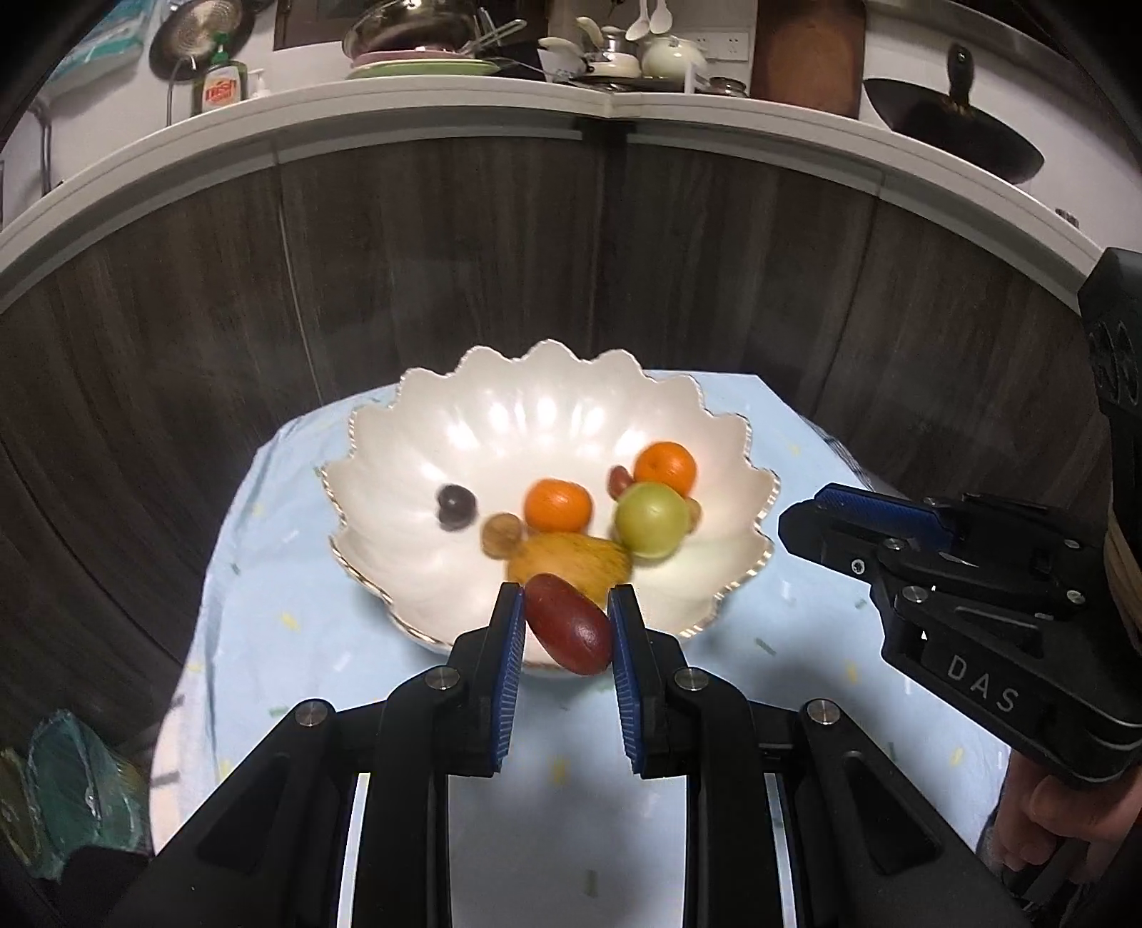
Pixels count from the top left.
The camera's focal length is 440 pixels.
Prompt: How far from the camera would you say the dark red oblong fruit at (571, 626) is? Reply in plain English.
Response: The dark red oblong fruit at (571, 626) sits about 4.3 in away.

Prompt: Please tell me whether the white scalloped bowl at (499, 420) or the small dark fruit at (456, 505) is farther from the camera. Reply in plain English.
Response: The white scalloped bowl, I'd say.

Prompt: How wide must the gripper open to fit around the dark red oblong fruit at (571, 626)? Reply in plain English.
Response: About 0.7 in across.

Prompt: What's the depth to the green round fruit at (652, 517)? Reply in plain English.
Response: Somewhere near 10.1 in.

